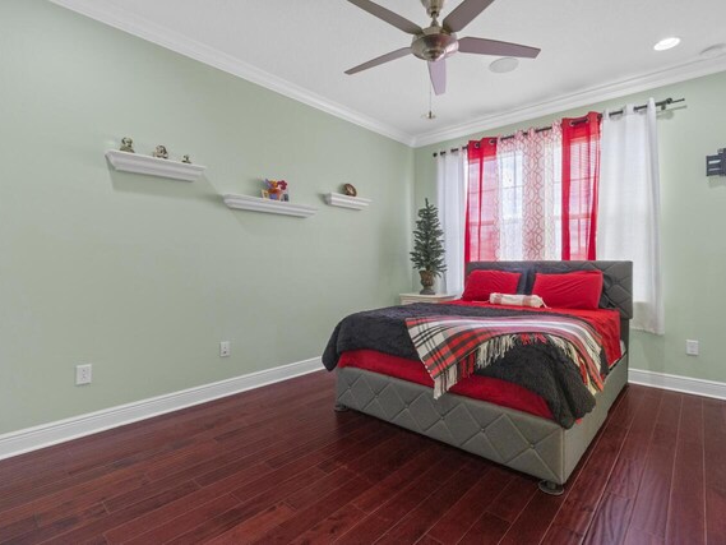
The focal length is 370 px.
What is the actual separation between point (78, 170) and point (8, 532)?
200cm

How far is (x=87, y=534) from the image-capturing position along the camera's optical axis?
156 centimetres

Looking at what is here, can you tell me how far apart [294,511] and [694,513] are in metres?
1.77

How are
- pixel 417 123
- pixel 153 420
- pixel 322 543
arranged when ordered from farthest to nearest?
pixel 417 123 → pixel 153 420 → pixel 322 543

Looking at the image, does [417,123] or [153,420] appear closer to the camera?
[153,420]

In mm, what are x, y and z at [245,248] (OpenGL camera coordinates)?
(-1052, 220, -3351)

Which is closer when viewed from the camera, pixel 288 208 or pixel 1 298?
pixel 1 298

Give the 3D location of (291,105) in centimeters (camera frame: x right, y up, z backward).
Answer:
(-71, 168, -371)

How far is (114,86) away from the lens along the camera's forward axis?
262 centimetres

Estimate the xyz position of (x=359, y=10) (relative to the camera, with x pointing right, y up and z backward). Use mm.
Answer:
(-21, 1797, -2511)

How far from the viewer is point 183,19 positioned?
2688 millimetres

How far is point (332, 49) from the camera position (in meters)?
2.99

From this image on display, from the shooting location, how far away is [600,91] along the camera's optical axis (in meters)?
3.51

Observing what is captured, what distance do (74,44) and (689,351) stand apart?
5228 millimetres

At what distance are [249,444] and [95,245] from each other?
1681 mm

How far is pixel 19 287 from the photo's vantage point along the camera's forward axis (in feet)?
7.49

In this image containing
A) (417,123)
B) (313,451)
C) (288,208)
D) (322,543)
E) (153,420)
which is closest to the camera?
(322,543)

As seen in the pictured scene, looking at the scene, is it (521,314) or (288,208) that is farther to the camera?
(288,208)

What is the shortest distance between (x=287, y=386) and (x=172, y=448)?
1242mm

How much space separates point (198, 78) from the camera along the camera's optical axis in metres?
3.05

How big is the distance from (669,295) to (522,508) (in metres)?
2.70

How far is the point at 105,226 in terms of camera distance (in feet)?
8.48

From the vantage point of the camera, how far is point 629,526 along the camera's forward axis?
4.85 feet
